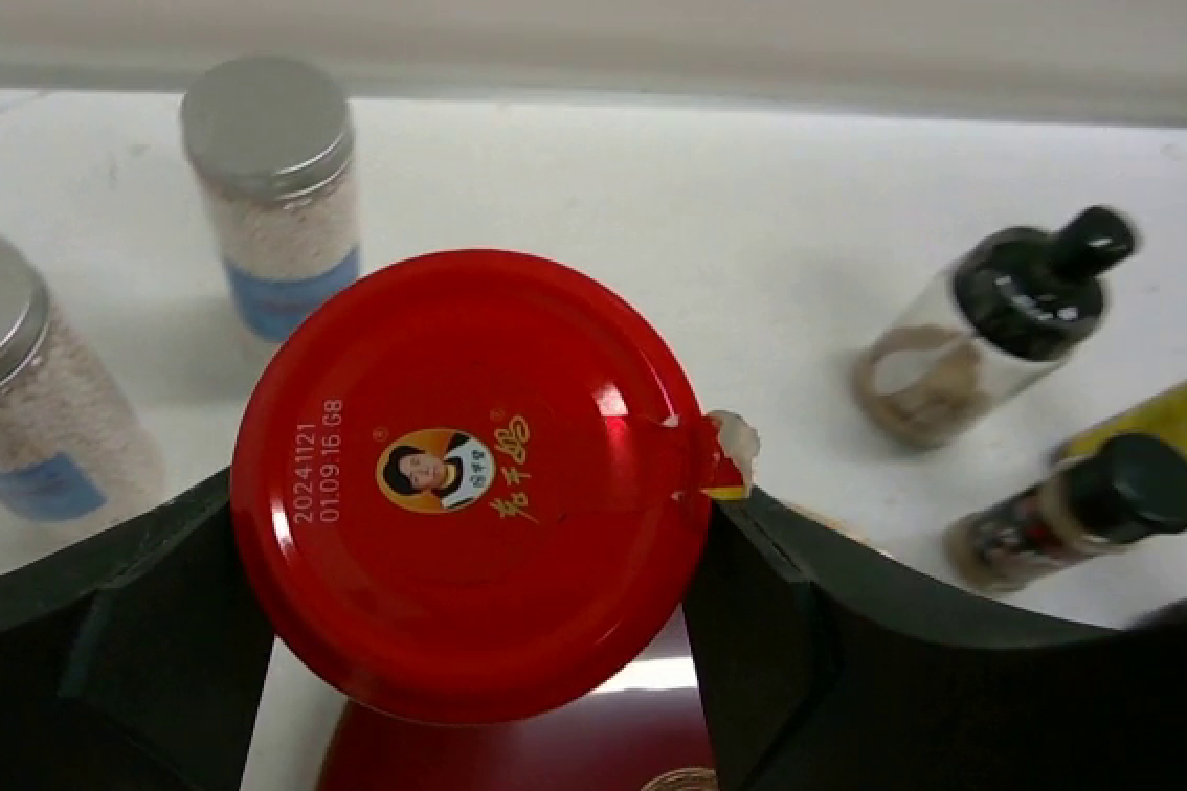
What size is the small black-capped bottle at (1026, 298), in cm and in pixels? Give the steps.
Real span ≈ 14.2 cm
Edge pixels: (871, 415), (1127, 223)
Span in pixels = √((1127 - 871)² + (415 - 223)²) = 320 px
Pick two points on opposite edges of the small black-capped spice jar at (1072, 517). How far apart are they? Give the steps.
Real span ≈ 3.8 cm
Edge pixels: (1056, 470), (1087, 559)
Span in pixels = √((1087 - 1056)² + (559 - 470)²) = 94 px
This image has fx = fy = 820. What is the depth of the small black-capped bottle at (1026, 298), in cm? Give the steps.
Distance = focal length × real span / span in pixels = 820 × 14.2 / 320 = 36.4 cm
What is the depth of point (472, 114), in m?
0.499
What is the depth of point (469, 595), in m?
0.103
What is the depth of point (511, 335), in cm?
11.5
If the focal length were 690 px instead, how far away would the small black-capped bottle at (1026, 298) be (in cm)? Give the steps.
Distance = focal length × real span / span in pixels = 690 × 14.2 / 320 = 30.6 cm
